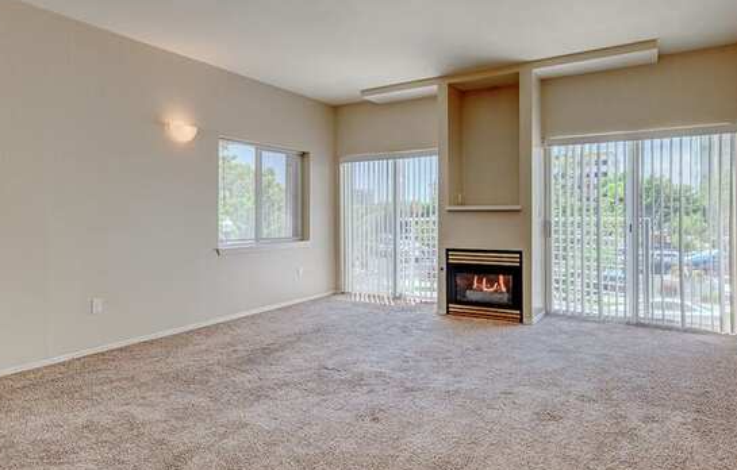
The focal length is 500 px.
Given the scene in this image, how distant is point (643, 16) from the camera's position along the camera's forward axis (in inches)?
156

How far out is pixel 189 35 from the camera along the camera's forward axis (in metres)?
4.39

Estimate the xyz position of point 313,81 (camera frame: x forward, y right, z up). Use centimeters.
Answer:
(584, -64, 177)

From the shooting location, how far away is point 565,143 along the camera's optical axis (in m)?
5.38

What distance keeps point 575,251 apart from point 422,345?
86.3 inches

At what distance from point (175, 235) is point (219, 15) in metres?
2.07

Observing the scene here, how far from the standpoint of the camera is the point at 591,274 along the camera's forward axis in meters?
5.25

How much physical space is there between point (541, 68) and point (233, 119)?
10.7 feet

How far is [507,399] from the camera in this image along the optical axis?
117 inches

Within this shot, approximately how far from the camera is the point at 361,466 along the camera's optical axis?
2180 millimetres

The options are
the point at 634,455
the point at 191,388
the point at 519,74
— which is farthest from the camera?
the point at 519,74

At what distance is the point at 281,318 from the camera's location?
17.9 feet

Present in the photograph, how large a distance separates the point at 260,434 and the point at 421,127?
472 centimetres

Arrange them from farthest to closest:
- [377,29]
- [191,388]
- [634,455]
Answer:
[377,29] > [191,388] > [634,455]

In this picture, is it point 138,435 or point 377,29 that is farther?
point 377,29

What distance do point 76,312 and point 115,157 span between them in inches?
52.7

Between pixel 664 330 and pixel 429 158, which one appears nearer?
pixel 664 330

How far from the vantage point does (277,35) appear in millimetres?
4398

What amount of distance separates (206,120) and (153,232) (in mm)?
1298

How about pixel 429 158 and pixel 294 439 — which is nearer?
pixel 294 439

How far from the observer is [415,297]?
6.48m

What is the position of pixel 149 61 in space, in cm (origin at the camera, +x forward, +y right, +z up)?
(462, -199, 158)

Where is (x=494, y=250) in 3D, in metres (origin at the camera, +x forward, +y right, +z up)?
(5.37, 1.36, -0.17)
